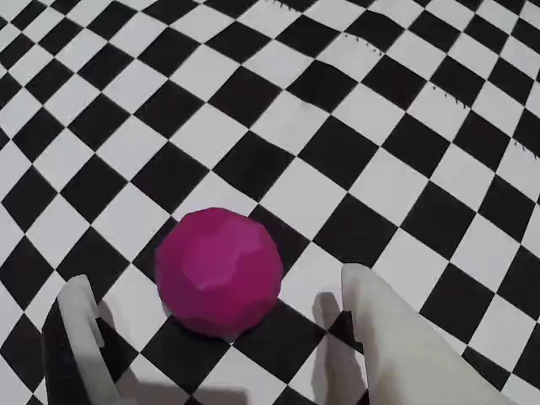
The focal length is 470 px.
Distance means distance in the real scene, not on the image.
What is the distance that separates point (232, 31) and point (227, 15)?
1.1 cm

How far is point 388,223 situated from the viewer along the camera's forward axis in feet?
0.476

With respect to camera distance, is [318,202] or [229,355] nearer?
[229,355]

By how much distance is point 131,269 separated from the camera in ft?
0.440

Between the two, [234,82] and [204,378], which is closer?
[204,378]

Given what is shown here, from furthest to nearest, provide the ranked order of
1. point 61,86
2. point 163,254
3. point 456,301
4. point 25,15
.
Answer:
1. point 25,15
2. point 61,86
3. point 456,301
4. point 163,254

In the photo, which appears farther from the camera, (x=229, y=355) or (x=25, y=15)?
(x=25, y=15)

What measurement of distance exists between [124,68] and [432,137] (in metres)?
0.122

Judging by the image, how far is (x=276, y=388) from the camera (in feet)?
0.404

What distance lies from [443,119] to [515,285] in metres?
0.067

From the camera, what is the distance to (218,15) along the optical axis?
0.588 feet

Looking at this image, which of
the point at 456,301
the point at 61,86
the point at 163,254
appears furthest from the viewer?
the point at 61,86

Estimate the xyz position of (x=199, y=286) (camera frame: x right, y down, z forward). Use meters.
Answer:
(-0.024, 0.020, 0.104)

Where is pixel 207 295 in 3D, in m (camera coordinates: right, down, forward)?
(-0.022, 0.022, 0.104)

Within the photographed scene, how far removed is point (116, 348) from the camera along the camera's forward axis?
0.406 feet

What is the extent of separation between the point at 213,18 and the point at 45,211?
0.104 meters

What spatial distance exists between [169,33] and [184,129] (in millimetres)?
51

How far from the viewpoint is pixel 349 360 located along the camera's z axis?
0.419 ft

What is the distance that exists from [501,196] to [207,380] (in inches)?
4.55

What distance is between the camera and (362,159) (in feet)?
0.503

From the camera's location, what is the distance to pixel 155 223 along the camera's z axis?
0.462 ft

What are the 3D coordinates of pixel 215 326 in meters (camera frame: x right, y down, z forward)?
(-0.022, 0.031, 0.108)

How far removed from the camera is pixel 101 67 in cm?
16.7
